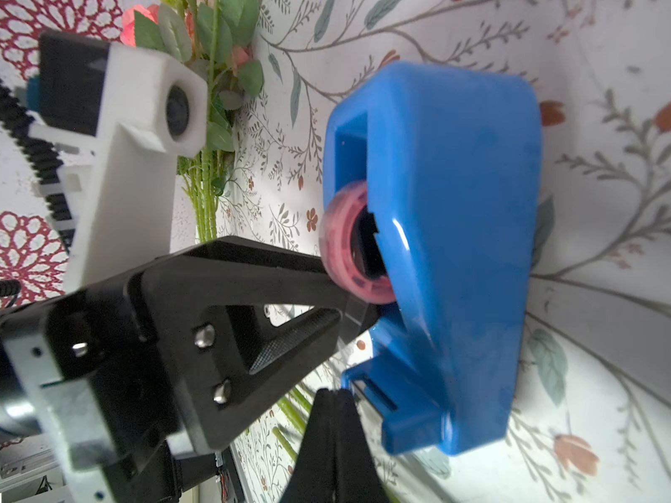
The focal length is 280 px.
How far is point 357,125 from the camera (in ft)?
0.31

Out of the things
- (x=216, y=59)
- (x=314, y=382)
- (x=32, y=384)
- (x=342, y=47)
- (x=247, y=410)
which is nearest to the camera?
(x=32, y=384)

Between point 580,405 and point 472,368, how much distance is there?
1.53 inches

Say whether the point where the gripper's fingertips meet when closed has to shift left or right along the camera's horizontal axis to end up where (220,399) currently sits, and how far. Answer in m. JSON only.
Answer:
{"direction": "left", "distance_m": 0.039}

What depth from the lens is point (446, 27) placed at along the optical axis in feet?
0.39

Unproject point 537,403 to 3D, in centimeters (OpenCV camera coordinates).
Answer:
(7.2, 5.1, 10.2)

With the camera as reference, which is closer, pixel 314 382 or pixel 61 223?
pixel 61 223

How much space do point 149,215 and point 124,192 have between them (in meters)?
0.01

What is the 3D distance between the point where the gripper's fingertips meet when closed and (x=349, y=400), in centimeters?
1.3

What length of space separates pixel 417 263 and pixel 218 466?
54.9cm

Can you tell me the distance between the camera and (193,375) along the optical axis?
90mm

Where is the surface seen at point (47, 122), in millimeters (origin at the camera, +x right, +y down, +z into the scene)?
(-100, -42, 96)

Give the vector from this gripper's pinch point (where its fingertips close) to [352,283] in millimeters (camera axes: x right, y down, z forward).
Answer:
(6, -39, 1)

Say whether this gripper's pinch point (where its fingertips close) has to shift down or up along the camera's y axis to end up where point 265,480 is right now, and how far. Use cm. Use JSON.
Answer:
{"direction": "down", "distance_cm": 20.3}

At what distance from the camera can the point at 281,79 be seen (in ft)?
0.77

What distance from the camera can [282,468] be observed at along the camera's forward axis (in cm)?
29.4

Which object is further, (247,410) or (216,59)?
(216,59)

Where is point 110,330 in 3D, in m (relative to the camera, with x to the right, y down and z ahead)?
(-0.069, 0.023, 0.087)

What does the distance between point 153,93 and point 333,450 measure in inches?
4.51

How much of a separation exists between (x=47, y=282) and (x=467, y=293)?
0.71 metres

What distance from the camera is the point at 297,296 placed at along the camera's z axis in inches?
4.14

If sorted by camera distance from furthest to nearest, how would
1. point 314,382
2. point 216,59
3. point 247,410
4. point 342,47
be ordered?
point 216,59 → point 314,382 → point 342,47 → point 247,410

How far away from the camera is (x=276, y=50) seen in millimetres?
238

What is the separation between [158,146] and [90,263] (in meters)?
0.04

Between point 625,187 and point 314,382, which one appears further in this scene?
point 314,382

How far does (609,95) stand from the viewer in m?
0.08

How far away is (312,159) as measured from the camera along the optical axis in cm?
20.6
